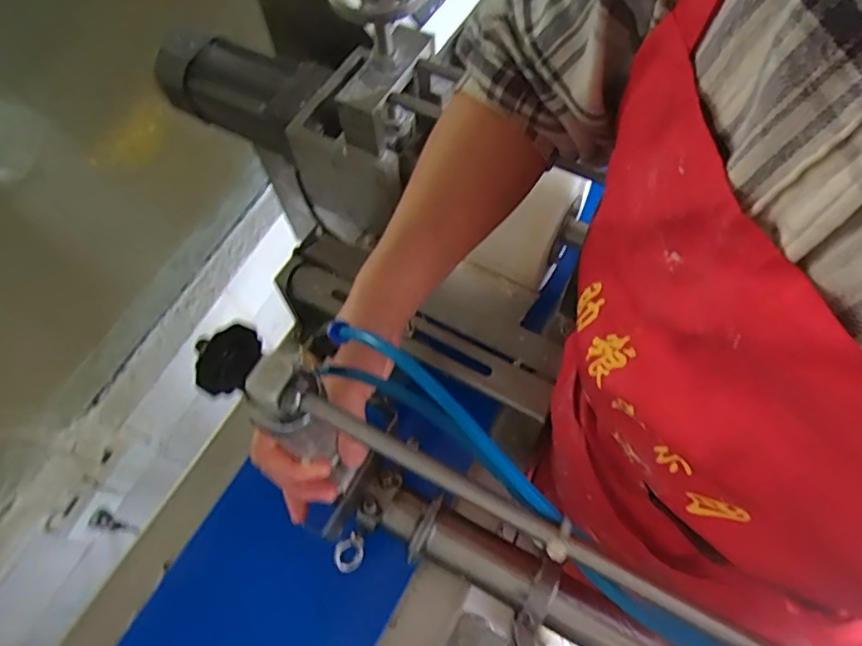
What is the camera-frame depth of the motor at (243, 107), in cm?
65.0
